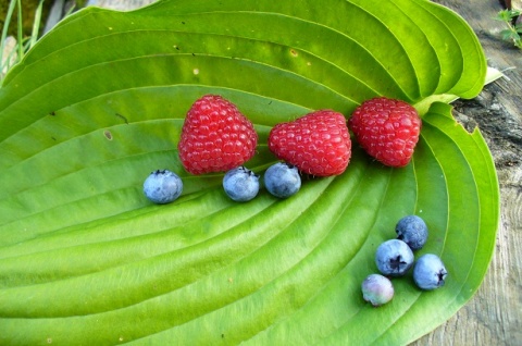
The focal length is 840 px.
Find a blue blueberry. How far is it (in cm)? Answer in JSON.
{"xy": [162, 186], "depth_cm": 23.8}
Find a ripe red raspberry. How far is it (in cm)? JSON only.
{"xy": [313, 143], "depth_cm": 23.5}
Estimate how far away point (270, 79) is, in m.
0.252
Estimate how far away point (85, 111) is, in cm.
25.2
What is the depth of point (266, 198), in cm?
24.2
